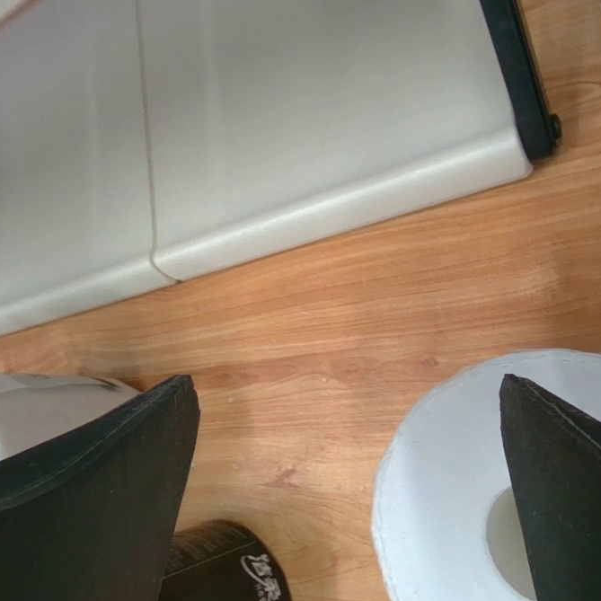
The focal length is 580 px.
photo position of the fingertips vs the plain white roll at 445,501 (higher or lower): higher
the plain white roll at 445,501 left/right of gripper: right
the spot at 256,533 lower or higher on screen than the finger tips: lower
